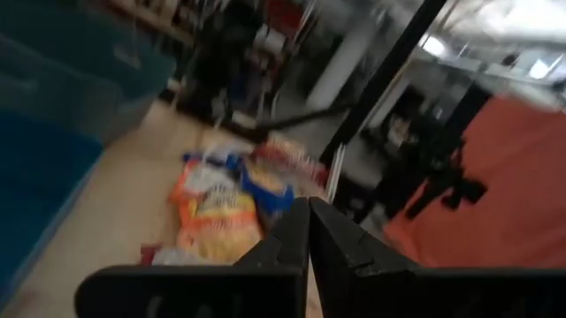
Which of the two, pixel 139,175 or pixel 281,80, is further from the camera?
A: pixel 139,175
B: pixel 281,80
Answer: B
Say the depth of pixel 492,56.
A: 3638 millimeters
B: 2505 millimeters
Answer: A
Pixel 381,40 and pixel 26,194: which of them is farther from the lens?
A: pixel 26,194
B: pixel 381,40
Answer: B
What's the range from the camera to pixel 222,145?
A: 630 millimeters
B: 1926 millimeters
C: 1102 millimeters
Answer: A
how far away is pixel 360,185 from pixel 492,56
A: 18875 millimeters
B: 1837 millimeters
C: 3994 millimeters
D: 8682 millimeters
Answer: C
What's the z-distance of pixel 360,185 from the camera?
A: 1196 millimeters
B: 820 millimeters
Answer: B
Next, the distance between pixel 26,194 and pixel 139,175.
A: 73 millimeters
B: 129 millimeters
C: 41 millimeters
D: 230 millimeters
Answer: B
